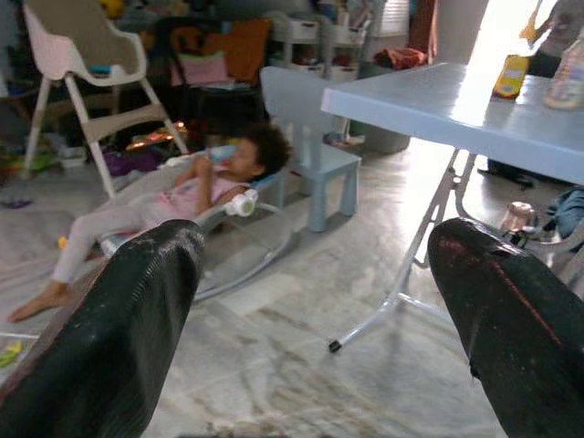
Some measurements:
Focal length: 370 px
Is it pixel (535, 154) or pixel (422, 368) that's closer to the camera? pixel (535, 154)
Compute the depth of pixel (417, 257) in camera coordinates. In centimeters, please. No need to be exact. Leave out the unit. 139
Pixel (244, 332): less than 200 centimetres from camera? Yep
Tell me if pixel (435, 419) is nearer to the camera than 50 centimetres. Nope
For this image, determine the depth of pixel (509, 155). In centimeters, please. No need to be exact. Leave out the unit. 55
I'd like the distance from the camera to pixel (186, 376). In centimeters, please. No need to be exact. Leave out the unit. 96
